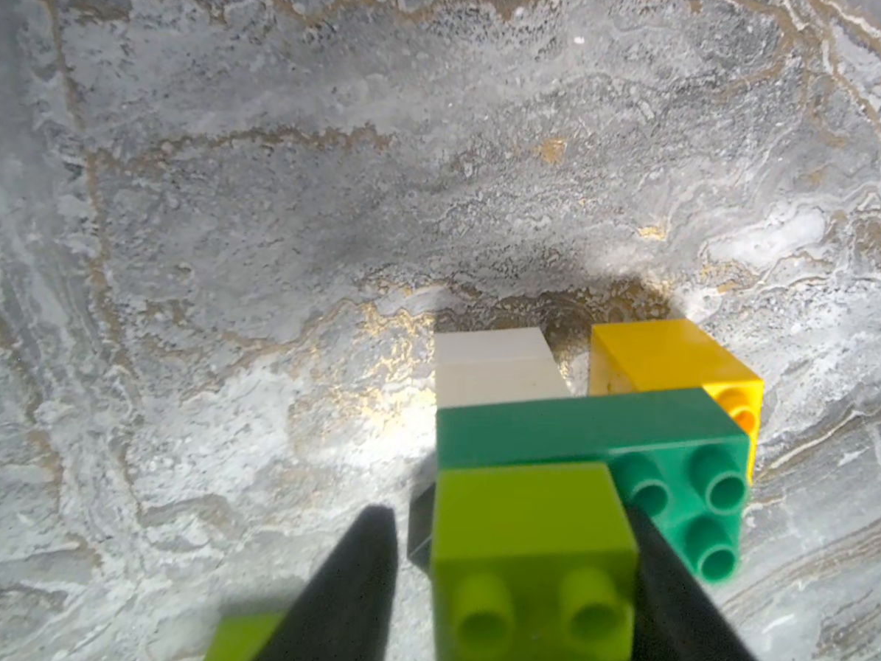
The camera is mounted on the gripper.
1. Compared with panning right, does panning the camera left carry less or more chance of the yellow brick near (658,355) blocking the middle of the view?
less
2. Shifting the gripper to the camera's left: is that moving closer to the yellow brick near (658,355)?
no
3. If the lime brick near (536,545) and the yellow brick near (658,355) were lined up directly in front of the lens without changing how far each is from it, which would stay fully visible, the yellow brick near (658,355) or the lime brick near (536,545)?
the lime brick
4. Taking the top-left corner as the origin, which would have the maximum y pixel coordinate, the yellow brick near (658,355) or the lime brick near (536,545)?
the lime brick
